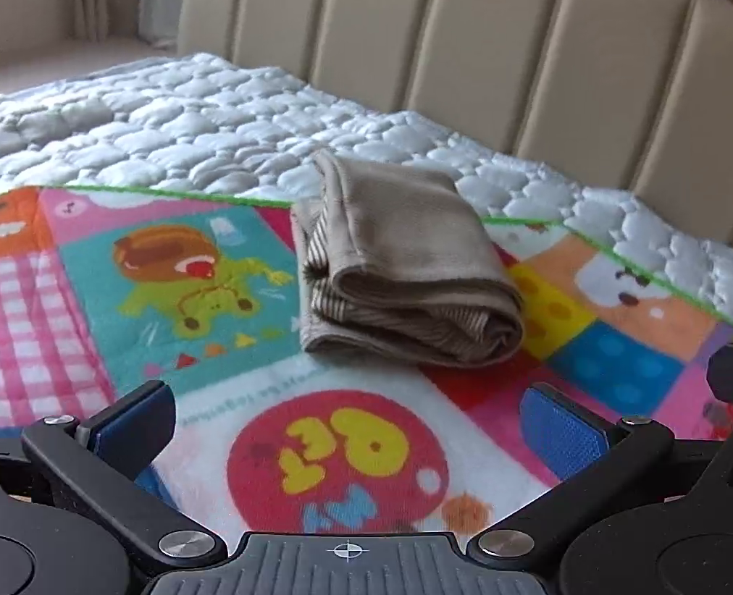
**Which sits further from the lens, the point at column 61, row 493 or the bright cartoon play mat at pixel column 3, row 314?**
The farther one is the bright cartoon play mat at pixel column 3, row 314.

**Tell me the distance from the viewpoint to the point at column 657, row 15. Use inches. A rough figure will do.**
Somewhere near 23 in.

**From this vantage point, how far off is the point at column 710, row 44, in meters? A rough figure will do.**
About 0.56 m from the camera.

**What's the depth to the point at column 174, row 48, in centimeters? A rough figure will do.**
144 cm, roughly.

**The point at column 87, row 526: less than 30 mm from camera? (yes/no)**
No.

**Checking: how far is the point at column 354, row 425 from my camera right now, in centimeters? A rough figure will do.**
33 cm or so.

